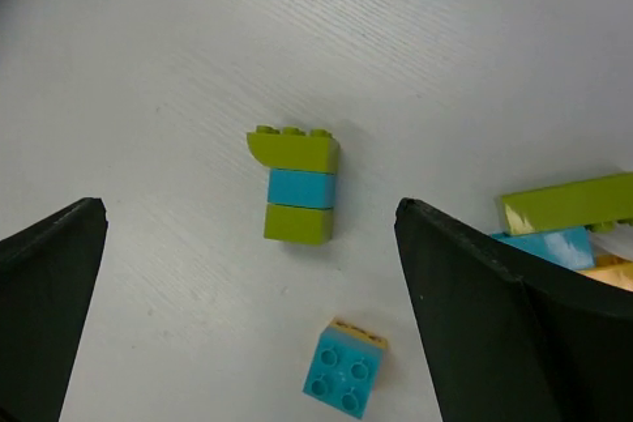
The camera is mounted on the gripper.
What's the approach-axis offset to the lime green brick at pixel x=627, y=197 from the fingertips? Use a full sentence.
Looking down the gripper's axis, the fingertips are behind the lime green brick at pixel x=627, y=197 by 4.7 cm.
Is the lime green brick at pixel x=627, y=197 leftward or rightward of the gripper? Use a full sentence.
The lime green brick at pixel x=627, y=197 is positioned to the gripper's right.
